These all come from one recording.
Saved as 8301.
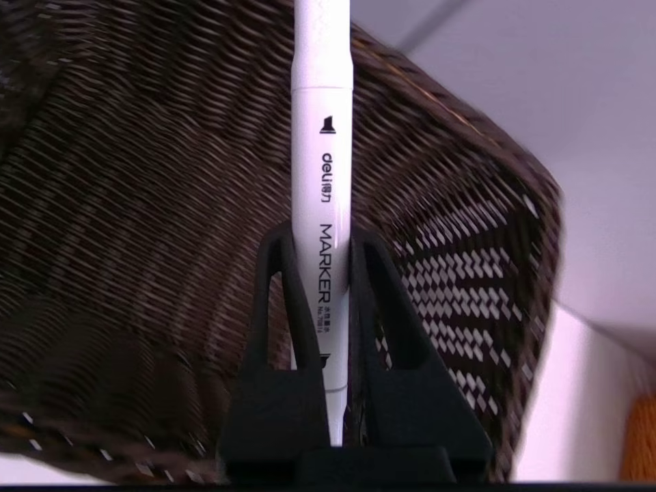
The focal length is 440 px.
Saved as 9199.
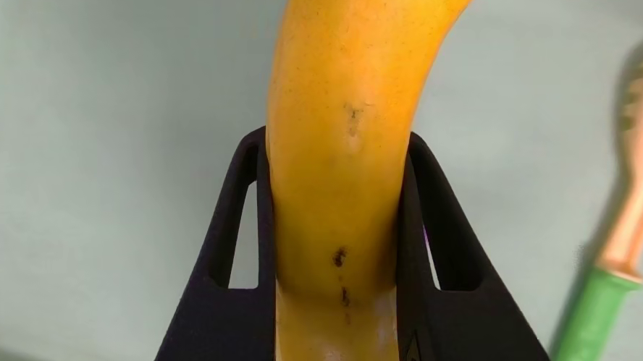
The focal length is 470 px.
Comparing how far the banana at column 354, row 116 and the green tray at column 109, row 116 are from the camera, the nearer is the banana.
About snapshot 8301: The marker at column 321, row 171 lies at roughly 117 mm from the camera.
